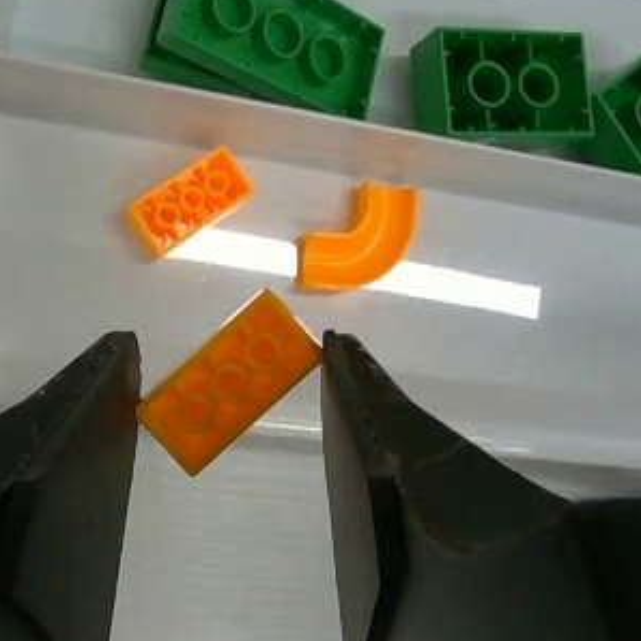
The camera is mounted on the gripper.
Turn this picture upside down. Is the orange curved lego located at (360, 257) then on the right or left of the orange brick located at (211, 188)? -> Left.
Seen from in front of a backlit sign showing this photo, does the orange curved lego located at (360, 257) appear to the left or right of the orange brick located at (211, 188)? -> Right.
